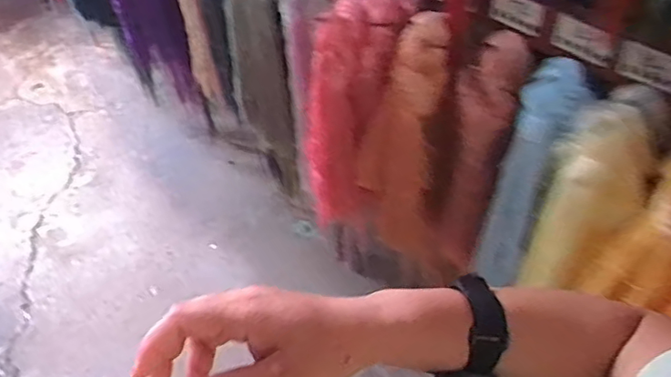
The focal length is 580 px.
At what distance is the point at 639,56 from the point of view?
727 mm

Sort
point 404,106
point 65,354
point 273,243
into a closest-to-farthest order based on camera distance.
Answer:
point 404,106, point 65,354, point 273,243

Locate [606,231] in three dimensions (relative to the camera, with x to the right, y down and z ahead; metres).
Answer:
(0.355, 0.057, 0.755)

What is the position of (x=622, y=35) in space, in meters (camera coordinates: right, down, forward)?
(0.360, -0.192, 0.724)

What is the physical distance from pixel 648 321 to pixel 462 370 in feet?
0.459

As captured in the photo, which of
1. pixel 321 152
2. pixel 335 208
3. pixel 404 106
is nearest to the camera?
pixel 404 106

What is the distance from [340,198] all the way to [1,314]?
127.0 centimetres

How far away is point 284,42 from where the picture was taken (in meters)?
1.130

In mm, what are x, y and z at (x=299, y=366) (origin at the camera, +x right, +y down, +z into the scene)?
(-22, 106, 343)

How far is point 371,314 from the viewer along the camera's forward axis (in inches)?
14.56

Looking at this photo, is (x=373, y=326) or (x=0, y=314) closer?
(x=373, y=326)

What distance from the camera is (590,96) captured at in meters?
0.757

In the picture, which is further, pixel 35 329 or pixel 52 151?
pixel 52 151

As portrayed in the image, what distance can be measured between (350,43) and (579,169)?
1.298ft

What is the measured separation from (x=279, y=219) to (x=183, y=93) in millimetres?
594

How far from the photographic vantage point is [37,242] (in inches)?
76.71

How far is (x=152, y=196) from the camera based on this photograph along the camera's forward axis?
2075 millimetres

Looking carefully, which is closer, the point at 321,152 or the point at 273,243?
the point at 321,152

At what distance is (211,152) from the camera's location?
86.74 inches

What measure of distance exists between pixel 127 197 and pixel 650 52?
1802 millimetres

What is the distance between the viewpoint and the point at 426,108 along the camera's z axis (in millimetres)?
925

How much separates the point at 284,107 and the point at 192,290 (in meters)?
0.850

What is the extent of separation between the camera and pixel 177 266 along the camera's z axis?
187.0 cm
